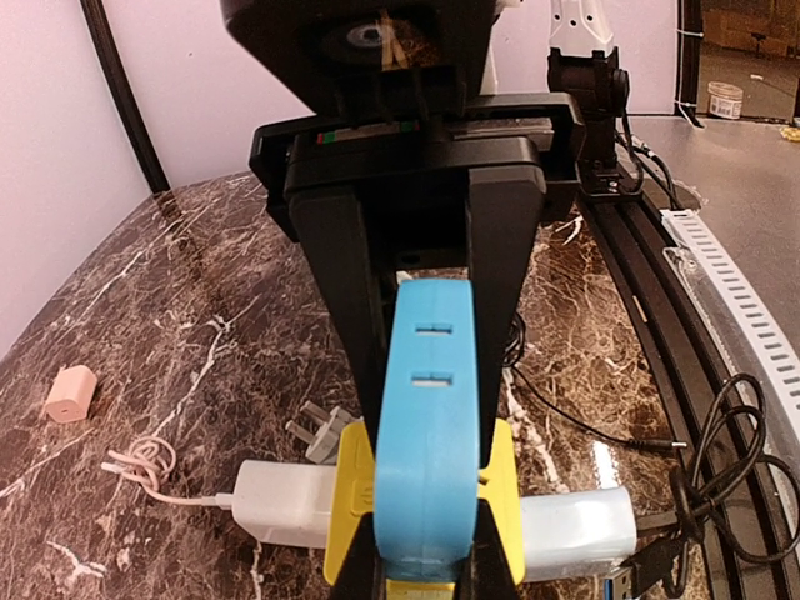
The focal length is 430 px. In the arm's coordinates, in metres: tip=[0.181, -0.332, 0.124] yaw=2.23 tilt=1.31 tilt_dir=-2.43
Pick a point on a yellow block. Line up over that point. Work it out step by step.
Yellow block: at (498, 488)
Where the gripper would land: (399, 529)
Offset right in the picture ≈ 0.026 m
Offset up in the picture ≈ 0.019 m
Picture right, in the arm's axes = (cos(yaw), sin(yaw)) = (cos(2.23), sin(2.23)) = (-0.612, 0.790)
Picture up, in the arm's axes = (-sin(yaw), cos(yaw)) = (-0.790, -0.612)
Move = offset right · picture right + offset up · picture up = 0.026 · (-0.612, 0.790) + 0.019 · (-0.790, -0.612) = (-0.031, 0.009) m
Goal = tip + move = (0.181, -0.332) + (-0.031, 0.009) = (0.150, -0.323) m
Distance to move = √((-0.031)² + 0.009²) = 0.032 m
Lined up before moving (within 0.02 m)? 0.032 ≥ 0.02, so no
